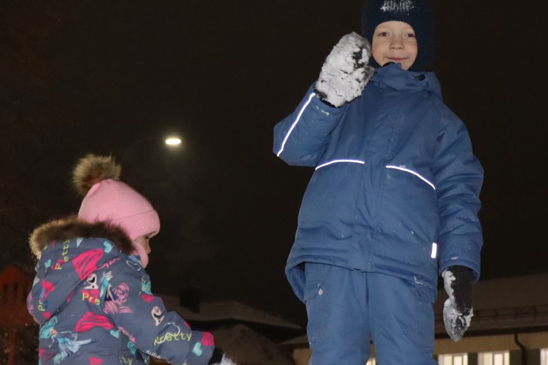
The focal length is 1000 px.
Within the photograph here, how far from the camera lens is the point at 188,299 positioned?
60.5 m

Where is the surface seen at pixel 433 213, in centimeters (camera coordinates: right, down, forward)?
(72, 14, 453)

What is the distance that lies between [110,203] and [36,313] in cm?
67

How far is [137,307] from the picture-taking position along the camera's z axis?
14.5 feet

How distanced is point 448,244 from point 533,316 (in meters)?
35.7

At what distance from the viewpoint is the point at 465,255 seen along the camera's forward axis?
4485mm

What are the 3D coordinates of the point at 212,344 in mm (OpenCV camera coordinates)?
(-281, 740, 4508)

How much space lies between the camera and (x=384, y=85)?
4818 mm

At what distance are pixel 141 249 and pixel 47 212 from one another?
12.0 m

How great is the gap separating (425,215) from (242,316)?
56.4 metres

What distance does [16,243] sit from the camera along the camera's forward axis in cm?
1641

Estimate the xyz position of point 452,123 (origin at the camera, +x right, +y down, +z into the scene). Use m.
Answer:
(0.84, -0.27, 4.73)

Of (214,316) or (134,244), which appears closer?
(134,244)

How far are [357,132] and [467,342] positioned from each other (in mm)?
36816

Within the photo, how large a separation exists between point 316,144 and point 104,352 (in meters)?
1.35

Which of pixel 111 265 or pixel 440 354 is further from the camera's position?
pixel 440 354

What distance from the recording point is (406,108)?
183 inches

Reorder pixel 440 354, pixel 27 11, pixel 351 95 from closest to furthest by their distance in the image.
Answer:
pixel 351 95
pixel 27 11
pixel 440 354

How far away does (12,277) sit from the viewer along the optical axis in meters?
44.8

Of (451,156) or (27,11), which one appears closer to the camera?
(451,156)

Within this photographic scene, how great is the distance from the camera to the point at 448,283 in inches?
177

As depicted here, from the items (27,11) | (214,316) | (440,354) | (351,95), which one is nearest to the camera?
(351,95)

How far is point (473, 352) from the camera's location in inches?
1568
